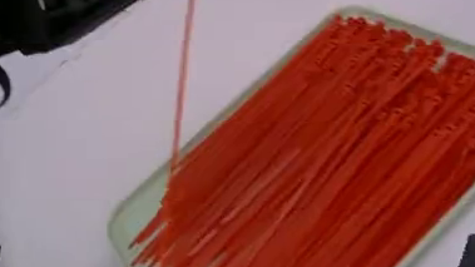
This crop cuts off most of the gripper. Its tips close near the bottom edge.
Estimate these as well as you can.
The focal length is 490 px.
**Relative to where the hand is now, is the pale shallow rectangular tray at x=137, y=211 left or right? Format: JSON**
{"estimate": "left"}

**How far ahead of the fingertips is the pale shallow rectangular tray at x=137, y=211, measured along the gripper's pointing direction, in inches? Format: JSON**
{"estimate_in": 13.3}

